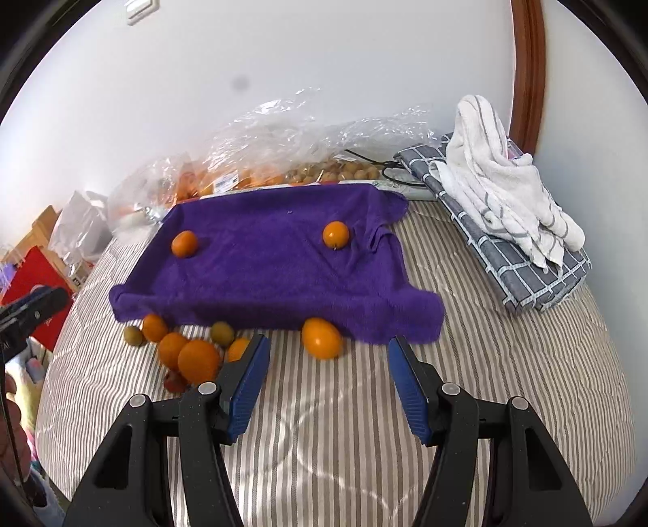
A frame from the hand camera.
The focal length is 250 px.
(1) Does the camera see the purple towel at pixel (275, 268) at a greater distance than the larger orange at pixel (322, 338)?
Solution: yes
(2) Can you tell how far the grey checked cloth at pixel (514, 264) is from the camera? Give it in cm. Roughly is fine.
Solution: Approximately 23 cm.
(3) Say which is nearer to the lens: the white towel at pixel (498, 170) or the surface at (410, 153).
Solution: The white towel at pixel (498, 170), I think.
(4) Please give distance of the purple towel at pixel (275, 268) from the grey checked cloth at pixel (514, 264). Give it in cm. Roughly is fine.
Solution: They're about 28 cm apart.
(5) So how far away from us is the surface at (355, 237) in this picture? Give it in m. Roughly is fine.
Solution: 0.30 m, roughly.
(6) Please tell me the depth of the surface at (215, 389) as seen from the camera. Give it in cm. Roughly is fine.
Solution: It's 7 cm away.
